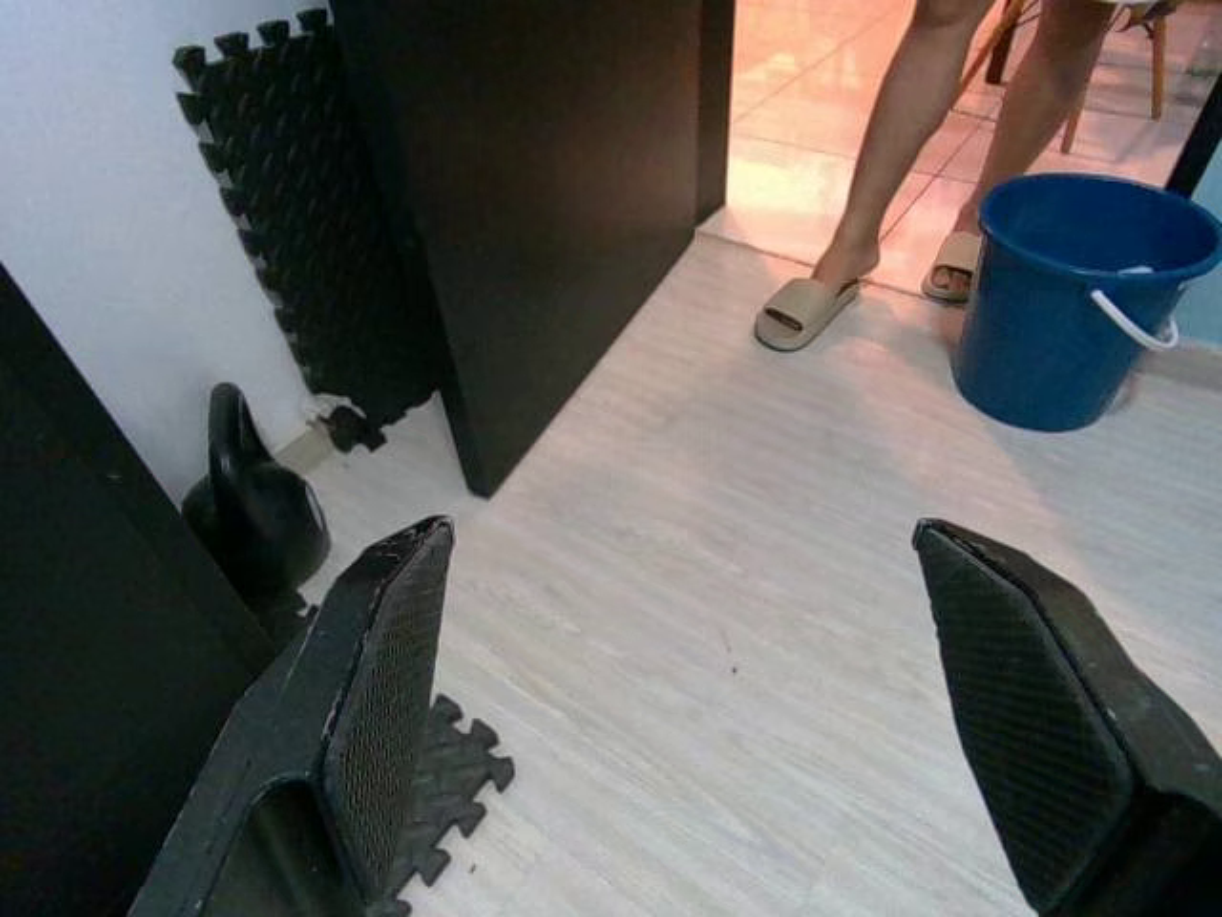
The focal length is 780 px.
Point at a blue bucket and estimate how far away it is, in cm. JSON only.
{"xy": [1045, 281], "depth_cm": 92.3}
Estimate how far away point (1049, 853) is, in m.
0.077
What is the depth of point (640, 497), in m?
1.028
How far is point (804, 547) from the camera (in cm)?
95.5
